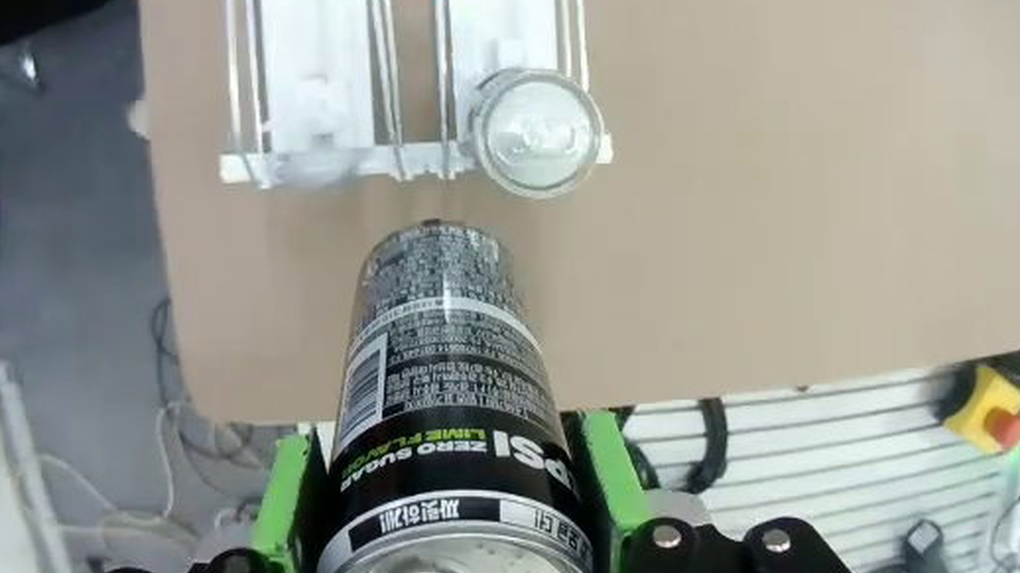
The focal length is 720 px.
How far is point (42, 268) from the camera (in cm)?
140.4
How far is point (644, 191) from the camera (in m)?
0.451
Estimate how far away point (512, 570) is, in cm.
11.4
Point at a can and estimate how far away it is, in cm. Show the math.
Pixel: (534, 123)
Endpoints: (471, 133), (603, 133)
Size in the image = 603 - 471 = 132 px
Physical size ~ 5.8 cm
Distance from the camera = focal length * physical size / size in the image = 720 * 5.8 / 132 = 31.6 cm
